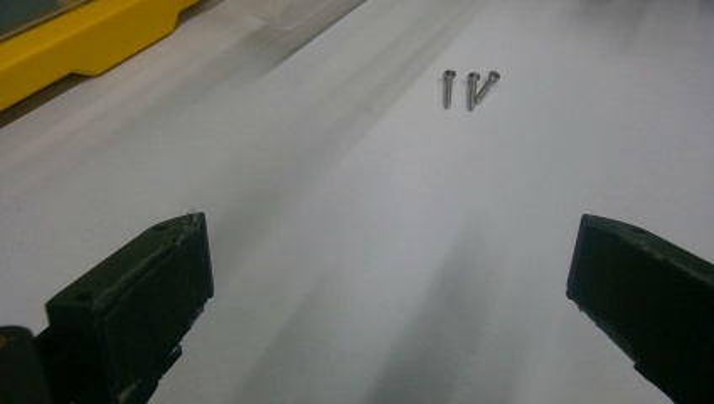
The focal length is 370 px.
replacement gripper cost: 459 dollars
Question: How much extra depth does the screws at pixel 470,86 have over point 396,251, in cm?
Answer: about 5.7 centimeters

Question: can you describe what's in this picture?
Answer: three small metal screws lie on a white surface in front of two dark gripper jaws, with part of a yellow object at the upper left and the edge of a clear plastic container at the top.

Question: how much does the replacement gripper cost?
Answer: the replacement gripper costs 459 dollars.

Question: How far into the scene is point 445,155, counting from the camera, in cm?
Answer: about 17.2 centimeters

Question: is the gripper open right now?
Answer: yes, it's open

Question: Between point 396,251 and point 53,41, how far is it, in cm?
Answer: about 17.5 centimeters

